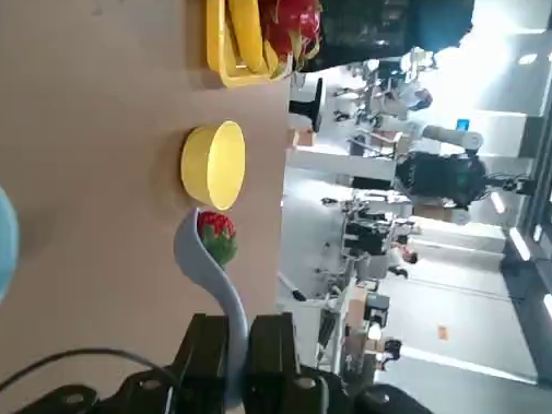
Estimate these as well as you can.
### For my depth test, please say which of the spot at pixel (457, 390) and the spot at pixel (362, 8) is the farther object.
the spot at pixel (457, 390)

### Please tell me the depth of the spot at pixel (526, 154) as seen from the camera.
6.32 meters

### How far into the scene is the spot at pixel (422, 285), counting from the camera?
7.09 meters

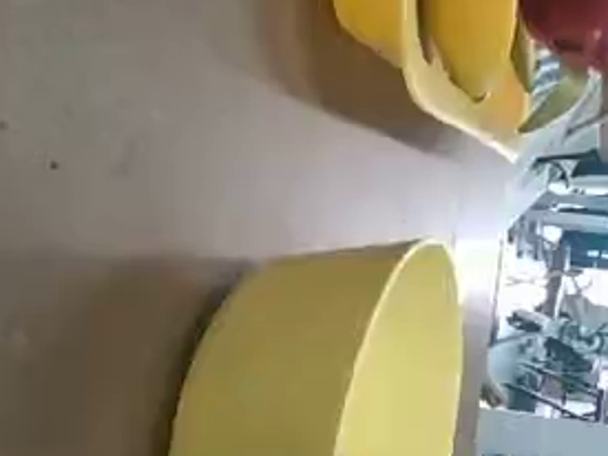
### For my depth test, please say which of the spot at pixel (498, 36) and the spot at pixel (36, 173) is the farther object.
the spot at pixel (498, 36)

### Please tell me the depth of the spot at pixel (93, 304) as seen from the camera.
0.18 meters

### How far into the scene is the spot at pixel (100, 390), counting from the camera?
0.18 meters

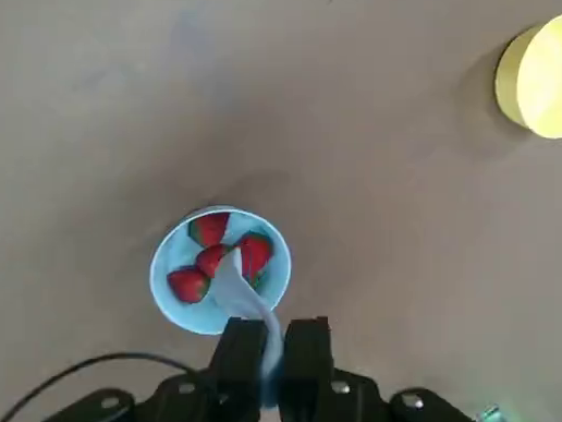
### For my depth test, please say which of the blue bowl @ (170, 267) and the spot at pixel (485, 376) is the farther object.
the spot at pixel (485, 376)

### Please tell me the depth of the spot at pixel (182, 119) as seen from the camera.
0.36 meters

### How far into the scene is the spot at pixel (212, 330), counting from the camera?
0.38 meters

